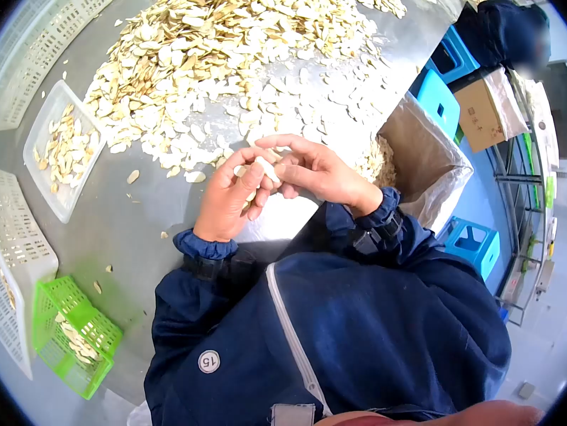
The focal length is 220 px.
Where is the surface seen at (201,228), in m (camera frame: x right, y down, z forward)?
(-0.109, 0.021, 0.278)

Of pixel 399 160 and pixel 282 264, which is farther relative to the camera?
pixel 399 160

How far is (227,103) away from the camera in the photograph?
32.1cm

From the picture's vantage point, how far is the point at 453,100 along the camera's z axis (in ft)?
2.160

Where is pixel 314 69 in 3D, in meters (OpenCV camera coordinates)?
(0.057, -0.265, 0.339)

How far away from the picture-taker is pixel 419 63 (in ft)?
1.255

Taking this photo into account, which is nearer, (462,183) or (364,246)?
(364,246)

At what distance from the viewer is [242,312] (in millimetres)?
235

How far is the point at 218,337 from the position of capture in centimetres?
22.0

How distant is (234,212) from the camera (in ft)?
0.891

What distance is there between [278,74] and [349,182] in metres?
0.231

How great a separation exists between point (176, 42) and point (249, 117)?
18.9 centimetres

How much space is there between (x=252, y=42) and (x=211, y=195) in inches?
10.43

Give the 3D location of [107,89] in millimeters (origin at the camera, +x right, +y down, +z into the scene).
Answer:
(-302, -207, 235)

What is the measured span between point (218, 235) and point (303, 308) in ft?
0.496

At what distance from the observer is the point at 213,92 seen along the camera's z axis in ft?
1.017

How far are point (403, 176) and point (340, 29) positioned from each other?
697 millimetres

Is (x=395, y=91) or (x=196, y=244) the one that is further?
(x=395, y=91)

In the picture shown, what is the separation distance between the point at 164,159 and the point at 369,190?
318 mm

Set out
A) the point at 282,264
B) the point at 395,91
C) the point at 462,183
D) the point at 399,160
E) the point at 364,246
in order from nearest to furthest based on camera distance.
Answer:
the point at 282,264 → the point at 364,246 → the point at 395,91 → the point at 462,183 → the point at 399,160

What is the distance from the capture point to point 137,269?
32.3 cm

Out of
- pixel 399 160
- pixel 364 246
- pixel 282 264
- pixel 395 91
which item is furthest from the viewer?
pixel 399 160

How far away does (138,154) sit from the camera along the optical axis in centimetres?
30.0
